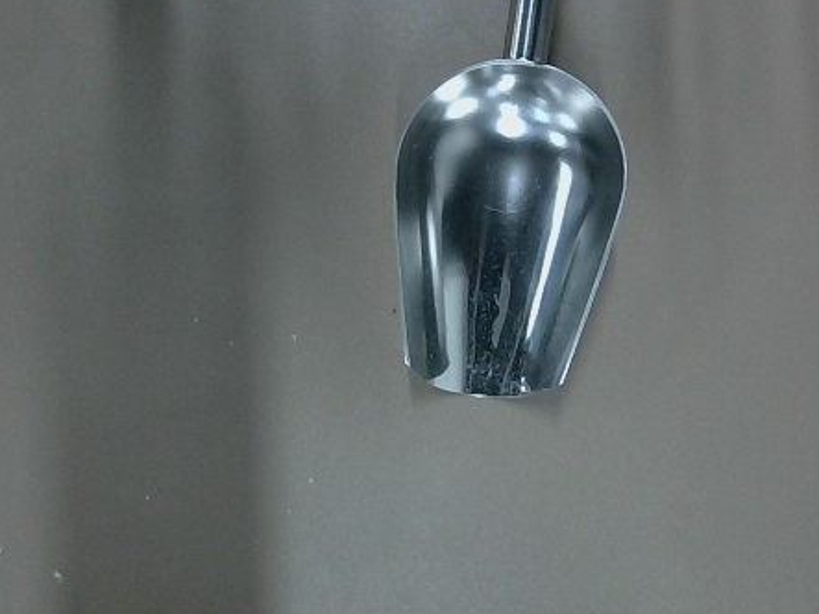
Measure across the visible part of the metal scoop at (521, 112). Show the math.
Real span: about 7.9 cm
Edge pixels: (416, 112), (607, 112)
Span in the image = 607 - 416 = 191 px
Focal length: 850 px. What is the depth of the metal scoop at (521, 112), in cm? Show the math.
Depth = focal length * real span / span in the image = 850 * 7.9 / 191 = 35.2 cm
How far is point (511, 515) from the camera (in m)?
0.386
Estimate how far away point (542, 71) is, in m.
0.351
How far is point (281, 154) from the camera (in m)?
0.385
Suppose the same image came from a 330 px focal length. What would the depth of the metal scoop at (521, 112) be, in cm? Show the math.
Depth = focal length * real span / span in the image = 330 * 7.9 / 191 = 13.6 cm
